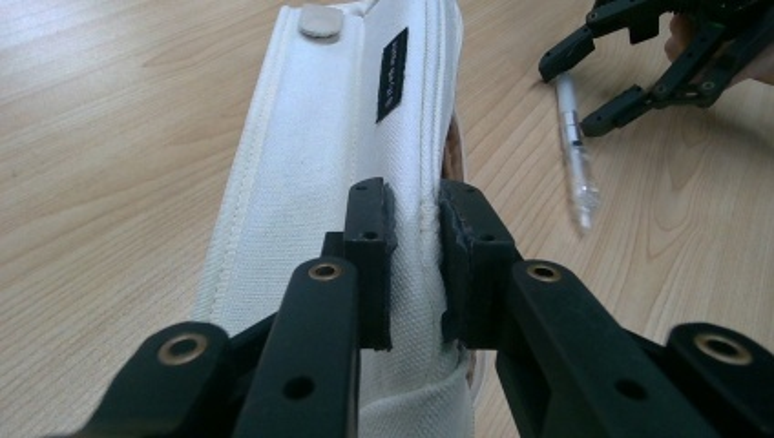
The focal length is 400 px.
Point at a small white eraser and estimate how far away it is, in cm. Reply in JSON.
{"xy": [320, 22], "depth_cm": 23.3}
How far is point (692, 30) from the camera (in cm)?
26.3
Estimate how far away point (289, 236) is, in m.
0.172
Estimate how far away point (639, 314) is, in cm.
21.0
